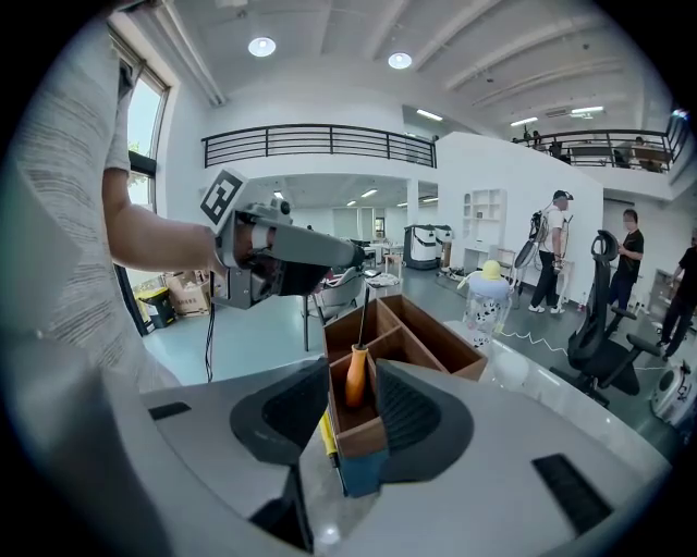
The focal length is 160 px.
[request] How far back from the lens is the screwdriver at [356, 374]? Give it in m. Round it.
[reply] Around 0.19 m.
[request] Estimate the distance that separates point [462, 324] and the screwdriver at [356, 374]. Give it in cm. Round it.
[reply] ~28 cm
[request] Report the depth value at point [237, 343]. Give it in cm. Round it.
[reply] Depth: 148 cm.
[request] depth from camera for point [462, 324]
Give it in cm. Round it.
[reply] It's 33 cm away.
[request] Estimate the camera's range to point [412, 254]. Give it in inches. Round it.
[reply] 144 in.
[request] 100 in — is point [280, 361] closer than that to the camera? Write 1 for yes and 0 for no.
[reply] 1
